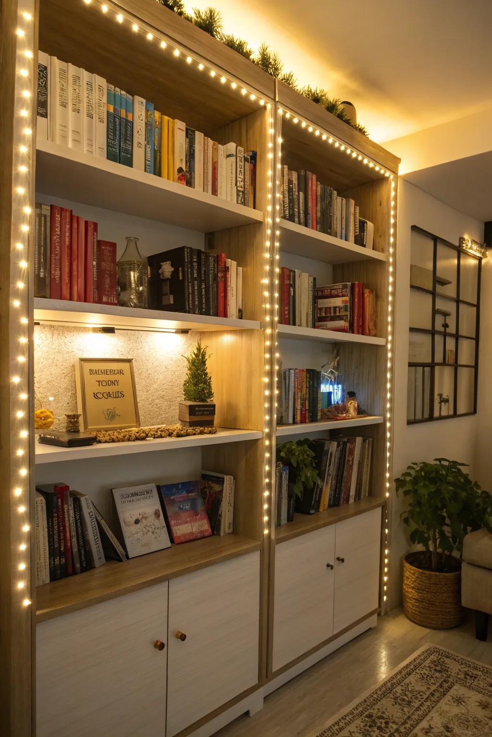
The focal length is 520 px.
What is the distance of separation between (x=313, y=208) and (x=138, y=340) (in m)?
0.97

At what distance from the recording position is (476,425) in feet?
12.0

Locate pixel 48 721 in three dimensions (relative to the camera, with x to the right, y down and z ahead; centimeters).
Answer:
(-51, 91, 133)

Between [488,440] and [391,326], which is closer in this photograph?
[391,326]

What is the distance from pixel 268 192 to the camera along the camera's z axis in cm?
192

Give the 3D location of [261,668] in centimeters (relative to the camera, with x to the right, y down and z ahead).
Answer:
(6, 113, 193)

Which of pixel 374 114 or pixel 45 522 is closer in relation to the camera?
pixel 45 522

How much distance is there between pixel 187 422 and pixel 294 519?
2.44 ft

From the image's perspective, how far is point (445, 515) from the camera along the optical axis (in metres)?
2.72

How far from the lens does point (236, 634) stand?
1824mm

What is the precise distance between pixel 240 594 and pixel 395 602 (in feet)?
4.49

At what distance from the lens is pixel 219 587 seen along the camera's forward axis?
176 cm

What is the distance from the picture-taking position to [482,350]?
145 inches

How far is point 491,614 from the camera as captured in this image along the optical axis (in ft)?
8.21

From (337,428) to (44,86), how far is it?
80.4 inches

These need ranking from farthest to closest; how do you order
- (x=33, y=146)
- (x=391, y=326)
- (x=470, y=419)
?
(x=470, y=419)
(x=391, y=326)
(x=33, y=146)

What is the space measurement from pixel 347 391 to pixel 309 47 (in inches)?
62.9

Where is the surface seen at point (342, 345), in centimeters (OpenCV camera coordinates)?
(52, -13, 279)

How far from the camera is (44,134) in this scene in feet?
4.39

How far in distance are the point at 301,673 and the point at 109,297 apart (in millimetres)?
1748

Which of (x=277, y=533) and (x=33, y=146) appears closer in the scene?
(x=33, y=146)

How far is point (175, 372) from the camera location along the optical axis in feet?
6.63

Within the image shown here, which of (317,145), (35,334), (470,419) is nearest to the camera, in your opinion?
(35,334)
